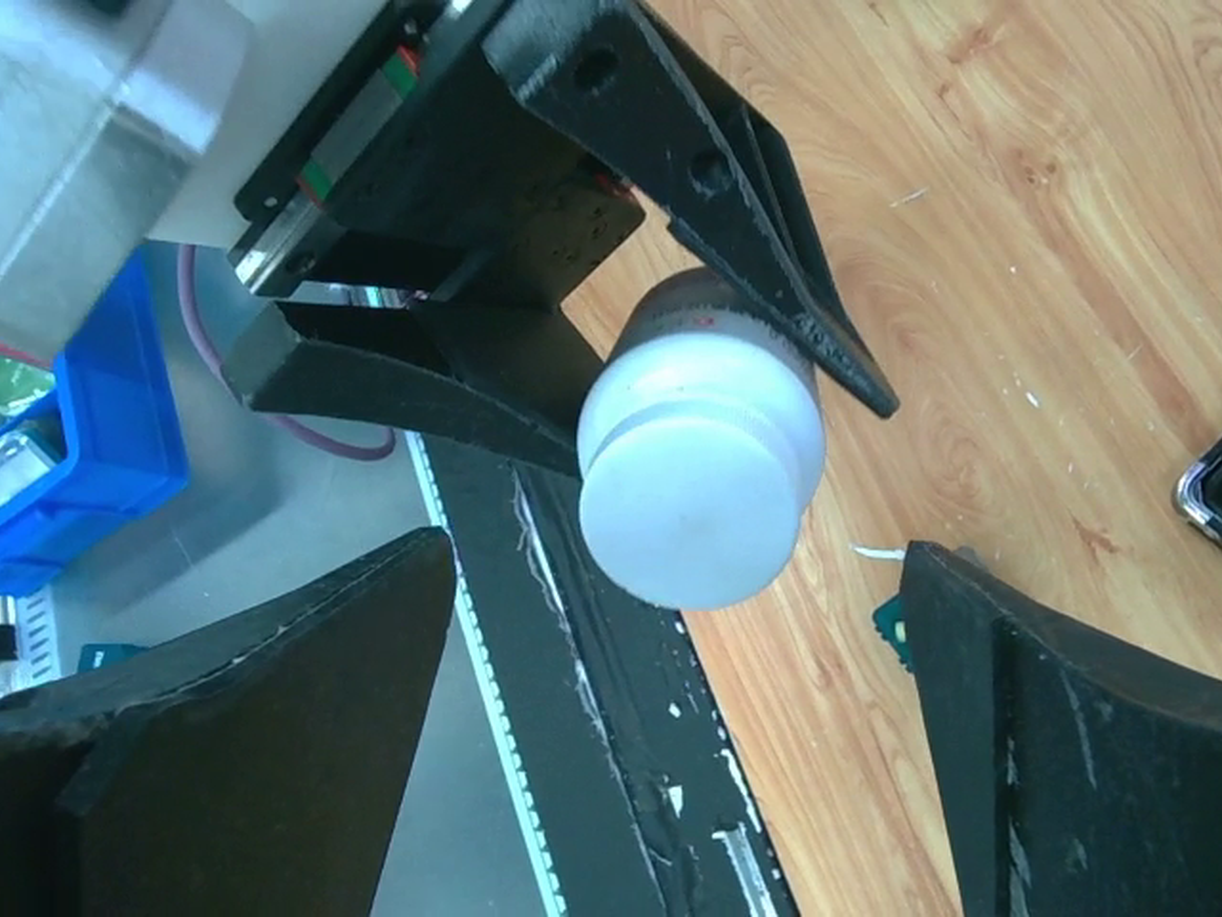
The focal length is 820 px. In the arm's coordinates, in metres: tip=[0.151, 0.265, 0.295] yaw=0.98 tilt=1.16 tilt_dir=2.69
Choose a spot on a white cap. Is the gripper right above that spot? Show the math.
White cap: pixel (694, 495)
Where the gripper would land: (673, 553)
Offset right in the picture ≈ 0.007 m
Offset up in the picture ≈ 0.009 m
Picture right, in the arm's axes = (cos(yaw), sin(yaw)) = (cos(0.98), sin(0.98)) = (0.557, 0.830)
Picture up, in the arm's axes = (-sin(yaw), cos(yaw)) = (-0.830, 0.557)
Move = offset right · picture right + offset up · picture up = 0.007 · (0.557, 0.830) + 0.009 · (-0.830, 0.557) = (-0.004, 0.011) m
Target = tip + move = (0.151, 0.265) + (-0.004, 0.011) = (0.147, 0.276) m
Distance to move = √((-0.004)² + 0.011²) = 0.012 m
Lined up (within 0.02 m)? 0.012 < 0.02, so yes
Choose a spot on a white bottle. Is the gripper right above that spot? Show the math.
White bottle: pixel (699, 421)
Where the gripper would land: (673, 553)
Offset right in the picture ≈ 0.011 m
Offset up in the picture ≈ 0.019 m
Picture right, in the arm's axes = (cos(yaw), sin(yaw)) = (cos(0.98), sin(0.98)) = (0.557, 0.830)
Picture up, in the arm's axes = (-sin(yaw), cos(yaw)) = (-0.830, 0.557)
Move = offset right · picture right + offset up · picture up = 0.011 · (0.557, 0.830) + 0.019 · (-0.830, 0.557) = (-0.010, 0.020) m
Target = tip + move = (0.151, 0.265) + (-0.010, 0.020) = (0.141, 0.285) m
Distance to move = √((-0.010)² + 0.020²) = 0.022 m
Lined up (within 0.02 m)? 0.022 ≥ 0.02, so no
